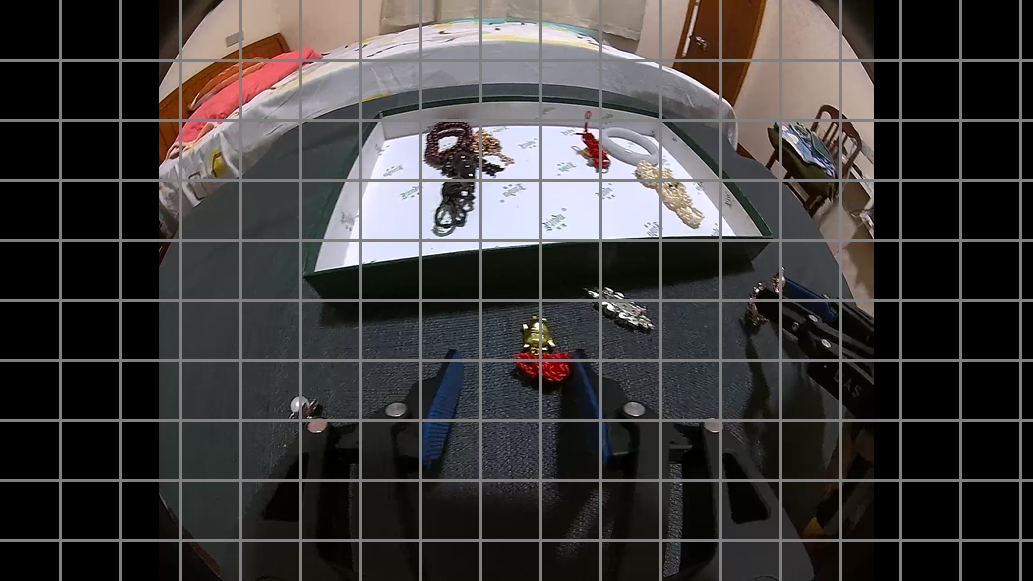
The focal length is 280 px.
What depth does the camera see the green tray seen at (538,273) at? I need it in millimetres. 139 mm from the camera.
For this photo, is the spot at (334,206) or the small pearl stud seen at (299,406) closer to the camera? Should be the small pearl stud seen at (299,406).
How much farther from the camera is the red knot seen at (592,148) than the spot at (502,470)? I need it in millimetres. Approximately 121 mm.
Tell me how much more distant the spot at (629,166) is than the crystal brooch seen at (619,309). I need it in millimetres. Depth difference is 88 mm.
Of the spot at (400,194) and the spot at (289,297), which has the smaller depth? Looks like the spot at (289,297).
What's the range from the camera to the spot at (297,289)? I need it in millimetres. Around 141 mm.
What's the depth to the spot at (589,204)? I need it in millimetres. About 193 mm from the camera.
